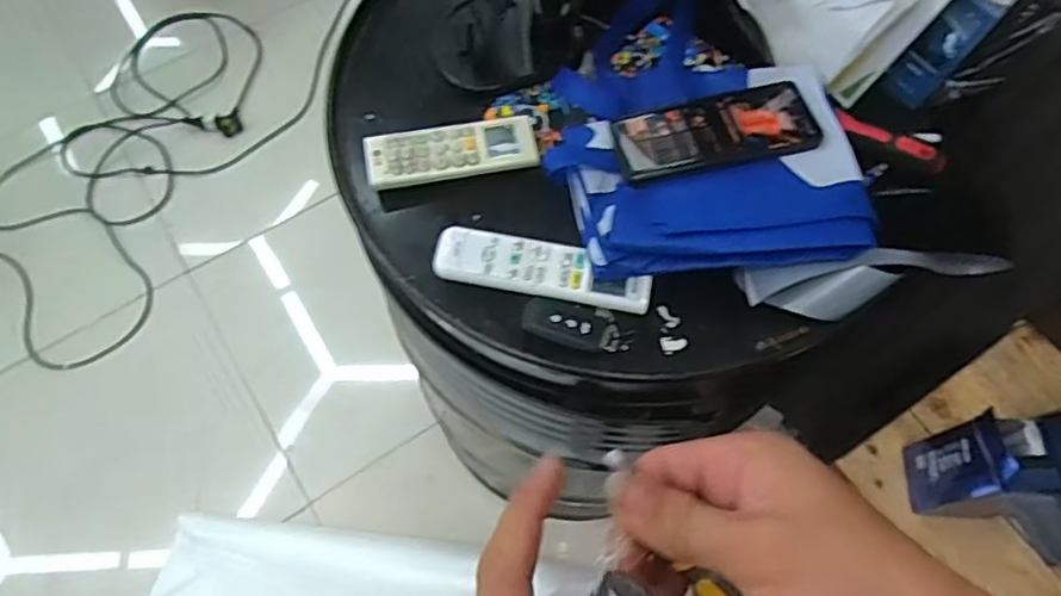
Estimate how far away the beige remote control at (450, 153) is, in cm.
63.2
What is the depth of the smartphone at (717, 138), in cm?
60.9
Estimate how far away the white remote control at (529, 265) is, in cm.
58.9
